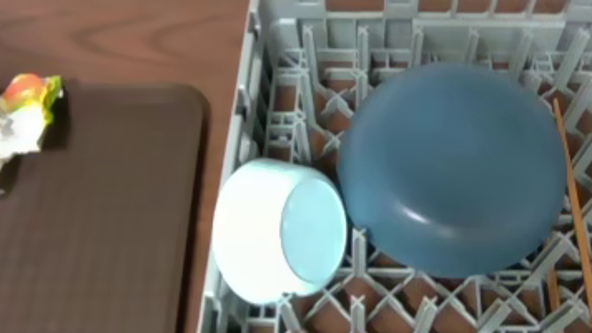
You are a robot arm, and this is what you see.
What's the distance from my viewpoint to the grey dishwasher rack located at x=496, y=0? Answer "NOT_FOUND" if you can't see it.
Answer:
approx. 551 mm
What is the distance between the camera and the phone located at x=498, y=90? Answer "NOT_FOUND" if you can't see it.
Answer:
NOT_FOUND
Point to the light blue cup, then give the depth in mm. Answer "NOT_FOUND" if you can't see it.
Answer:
x=278, y=230, 394 mm
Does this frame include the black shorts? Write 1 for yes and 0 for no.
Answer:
0
